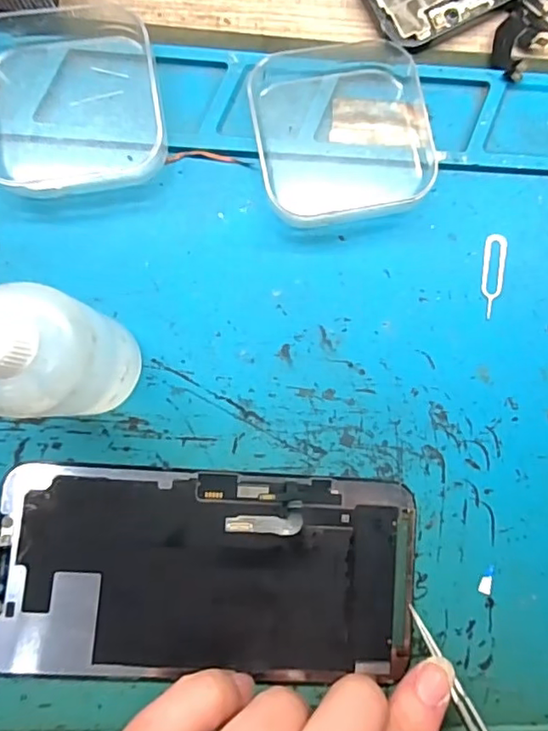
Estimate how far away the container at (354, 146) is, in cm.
20.8
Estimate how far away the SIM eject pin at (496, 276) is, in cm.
21.3
